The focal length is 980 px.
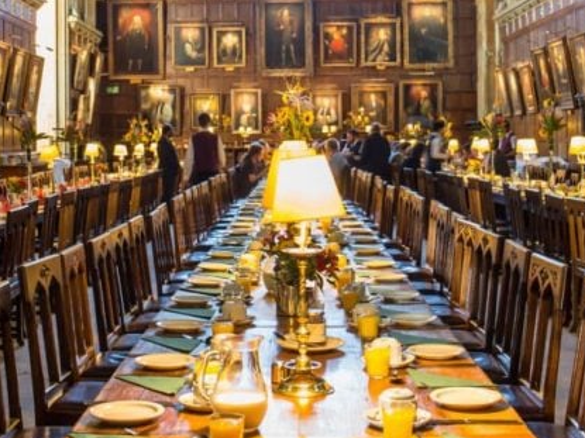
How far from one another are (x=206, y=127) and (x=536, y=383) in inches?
404

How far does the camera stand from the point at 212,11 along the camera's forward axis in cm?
2366

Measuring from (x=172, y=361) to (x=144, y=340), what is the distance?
46 cm

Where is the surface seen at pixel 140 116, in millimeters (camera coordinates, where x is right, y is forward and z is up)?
(-3600, 22947, 2437)

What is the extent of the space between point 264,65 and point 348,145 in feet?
17.2

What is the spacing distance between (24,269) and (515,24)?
707 inches

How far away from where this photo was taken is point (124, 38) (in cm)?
2370

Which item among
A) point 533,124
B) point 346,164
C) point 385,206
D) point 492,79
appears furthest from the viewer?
point 492,79

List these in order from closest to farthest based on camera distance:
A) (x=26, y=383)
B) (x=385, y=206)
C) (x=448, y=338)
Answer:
1. (x=448, y=338)
2. (x=26, y=383)
3. (x=385, y=206)

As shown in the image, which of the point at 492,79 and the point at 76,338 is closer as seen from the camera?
the point at 76,338

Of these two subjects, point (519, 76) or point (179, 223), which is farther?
point (519, 76)

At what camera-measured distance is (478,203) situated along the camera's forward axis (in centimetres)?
877

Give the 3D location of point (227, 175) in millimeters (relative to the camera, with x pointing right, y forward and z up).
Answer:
(-941, 14143, 640)

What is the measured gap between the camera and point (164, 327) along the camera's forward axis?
370cm

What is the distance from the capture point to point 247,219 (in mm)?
8553

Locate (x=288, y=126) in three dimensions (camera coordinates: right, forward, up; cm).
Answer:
(-4, 955, 92)

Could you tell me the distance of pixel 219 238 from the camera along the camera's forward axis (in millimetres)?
7253

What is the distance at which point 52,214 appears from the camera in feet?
28.3

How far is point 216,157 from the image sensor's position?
13.9 metres

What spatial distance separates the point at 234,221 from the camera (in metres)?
8.41

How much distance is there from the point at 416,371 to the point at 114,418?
3.09 ft

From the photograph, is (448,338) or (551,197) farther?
(551,197)

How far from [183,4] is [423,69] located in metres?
6.07
